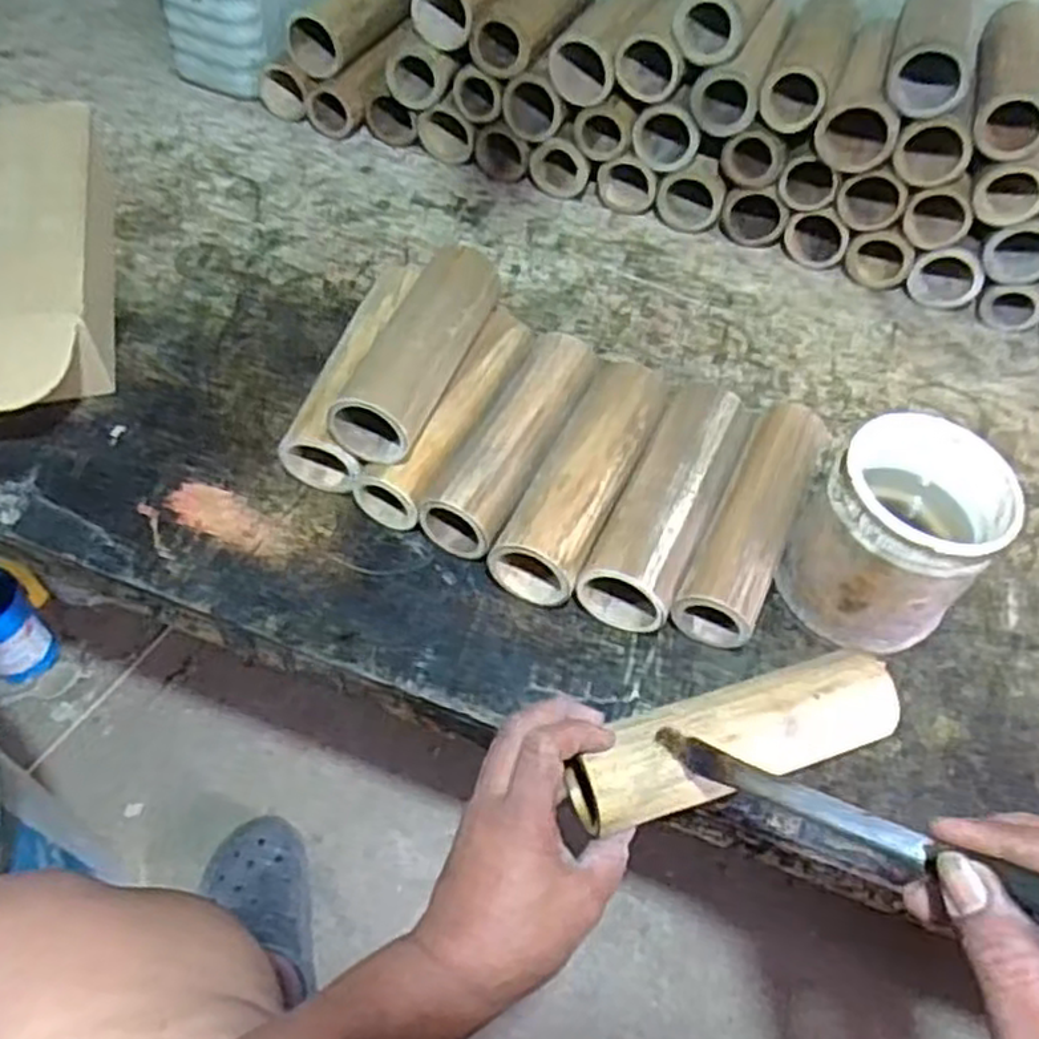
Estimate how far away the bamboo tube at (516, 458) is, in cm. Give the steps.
Edge pixels: (574, 338), (443, 550)
Real size ~ 17.2 cm
Size in pixels = sqrt((574 - 443)**2 + (550 - 338)**2) = 249 px
Focal length ~ 880 px
Distance from the camera = focal length * real size / size in pixels = 880 * 17.2 / 249 = 60.8 cm
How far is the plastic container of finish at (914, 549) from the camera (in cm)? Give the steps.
Edge pixels: (976, 434), (806, 628)
Real size ~ 15.4 cm
Size in pixels = sqrt((976 - 806)**2 + (628 - 434)**2) = 258 px
Distance from the camera = focal length * real size / size in pixels = 880 * 15.4 / 258 = 52.5 cm
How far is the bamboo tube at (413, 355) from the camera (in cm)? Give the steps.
Edge pixels: (477, 251), (353, 457)
Real size ~ 16.0 cm
Size in pixels = sqrt((477 - 353)**2 + (457 - 251)**2) = 240 px
Distance from the camera = focal length * real size / size in pixels = 880 * 16.0 / 240 = 58.7 cm
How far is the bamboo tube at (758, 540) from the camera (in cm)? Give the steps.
Edge pixels: (799, 404), (703, 644)
Real size ~ 16.9 cm
Size in pixels = sqrt((799 - 703)**2 + (644 - 404)**2) = 258 px
Distance from the camera = focal length * real size / size in pixels = 880 * 16.9 / 258 = 57.6 cm
